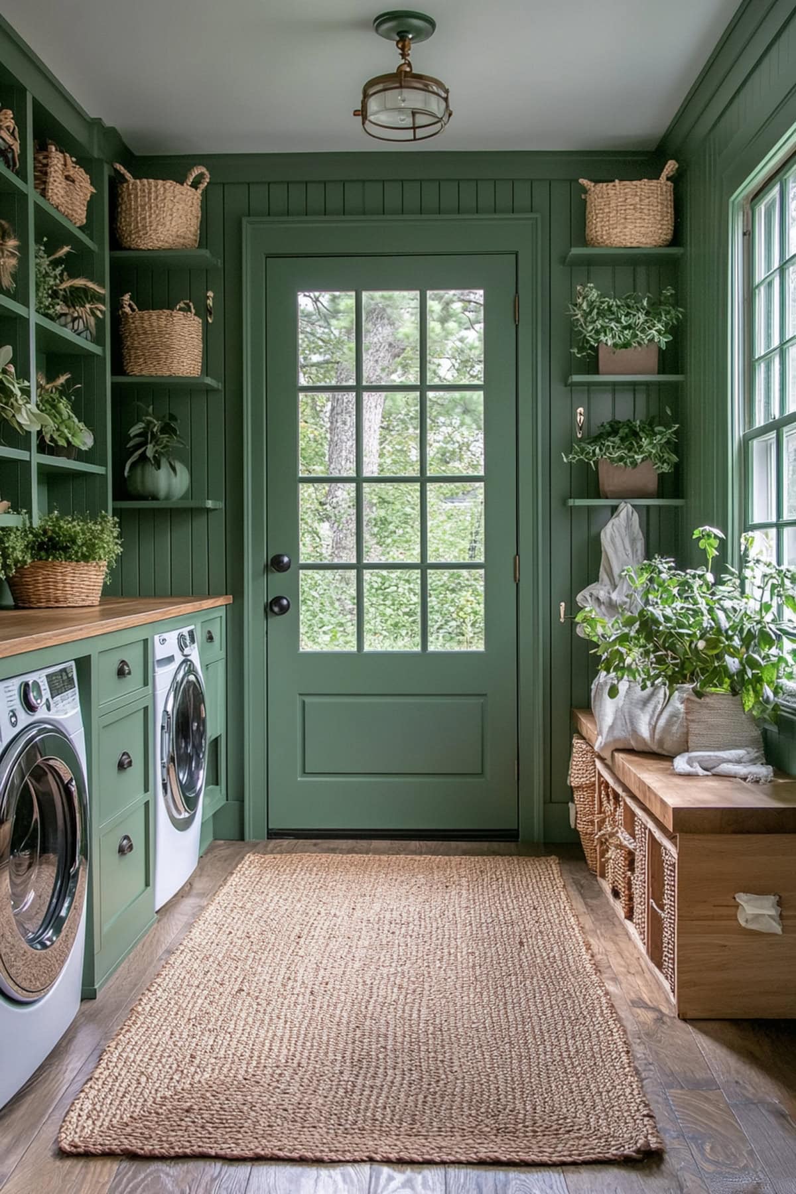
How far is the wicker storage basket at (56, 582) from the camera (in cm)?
290.8
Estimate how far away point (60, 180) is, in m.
3.23
